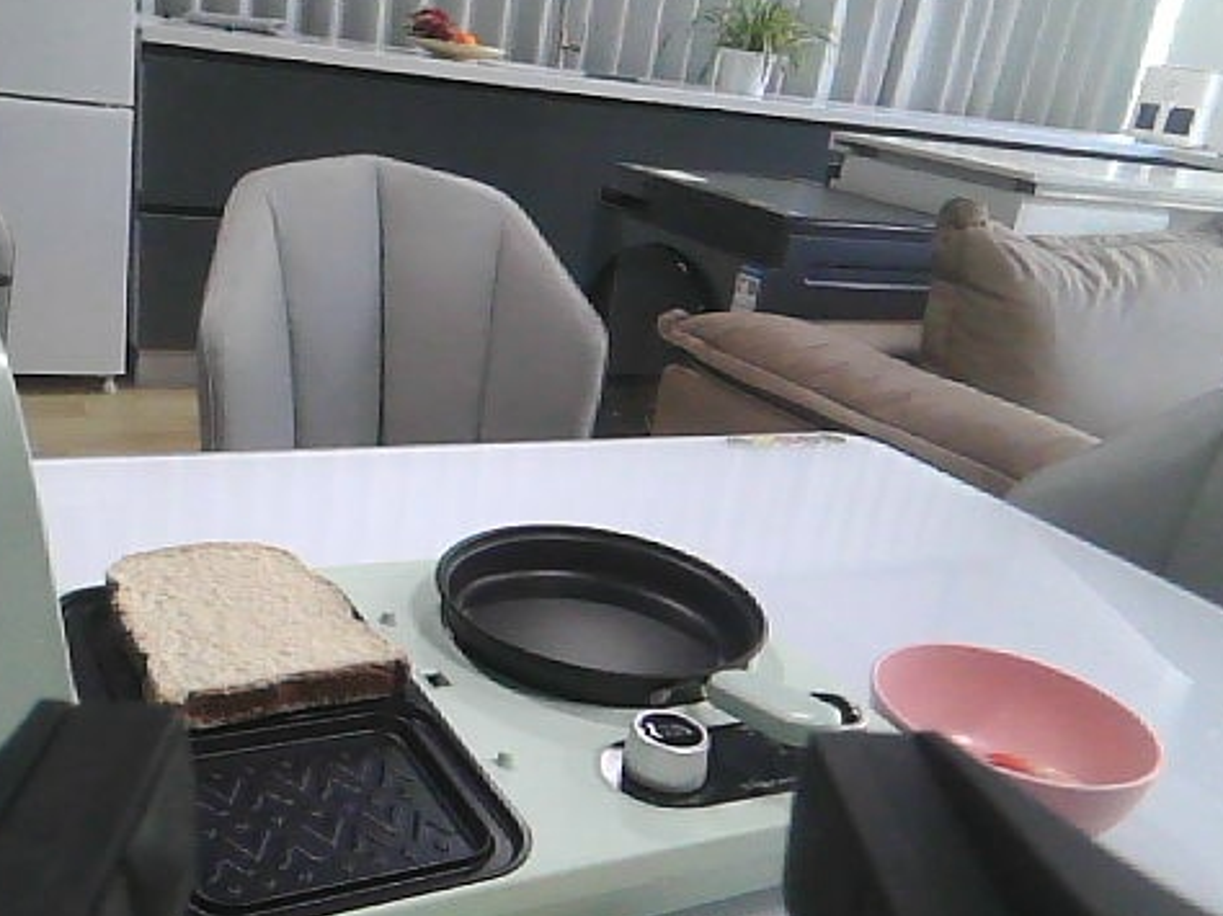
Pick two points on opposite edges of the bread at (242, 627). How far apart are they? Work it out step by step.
Actual span ≈ 9.8 cm
Opposite edges: (132, 646), (351, 609)
Span in the image = sqrt((351 - 132)^2 + (646 - 609)^2) = 222 px
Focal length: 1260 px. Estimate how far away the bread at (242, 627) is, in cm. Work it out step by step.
Depth = focal length * actual span / span in the image = 1260 * 9.8 / 222 = 55.6 cm
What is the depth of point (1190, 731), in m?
0.752
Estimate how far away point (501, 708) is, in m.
0.547
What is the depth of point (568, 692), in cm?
56.0
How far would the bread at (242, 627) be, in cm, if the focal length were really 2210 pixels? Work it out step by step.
Depth = focal length * actual span / span in the image = 2210 * 9.8 / 222 = 97.6 cm
